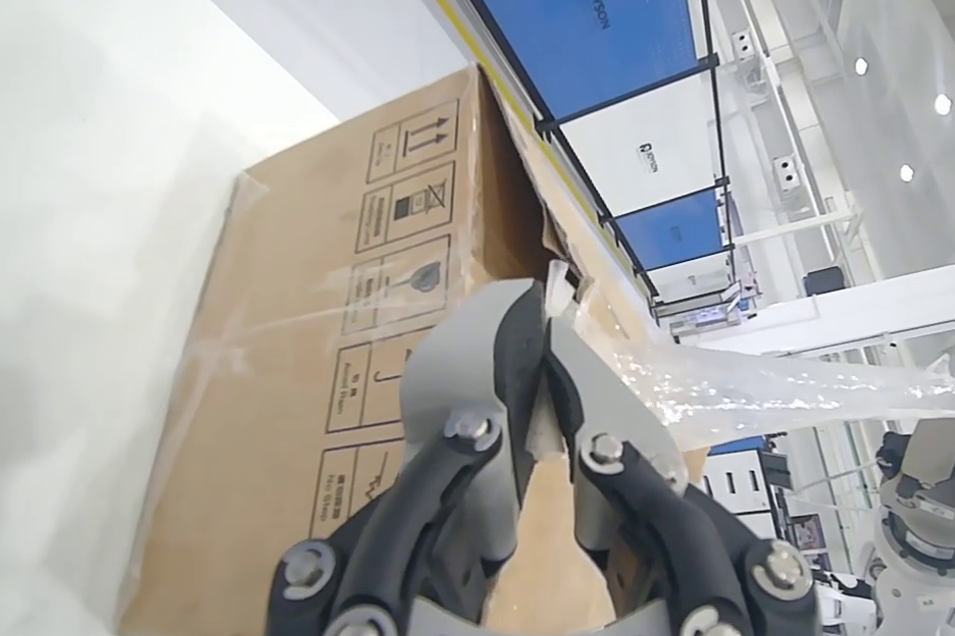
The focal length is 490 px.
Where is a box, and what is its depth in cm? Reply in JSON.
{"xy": [354, 235], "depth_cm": 20.3}
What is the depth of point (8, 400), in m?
0.165
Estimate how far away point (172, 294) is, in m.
0.228
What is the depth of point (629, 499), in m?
0.079
